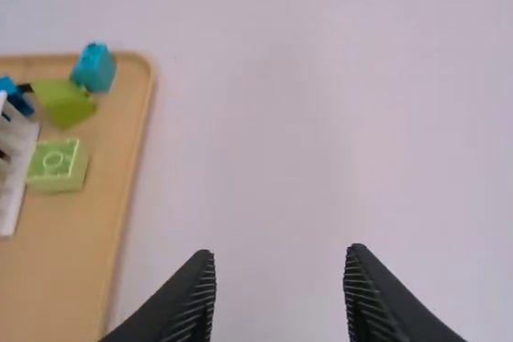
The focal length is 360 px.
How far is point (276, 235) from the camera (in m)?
0.245
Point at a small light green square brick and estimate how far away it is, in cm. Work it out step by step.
Pixel: (58, 165)
Edges: (55, 139), (58, 192)
Apparent span = √((58 − 55)² + (192 − 139)²) = 53 px
True span ≈ 3.8 cm
Distance from the camera = focal length × true span / apparent span = 360 × 3.8 / 53 = 25.8 cm
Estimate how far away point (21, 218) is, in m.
0.249
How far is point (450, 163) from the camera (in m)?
0.278
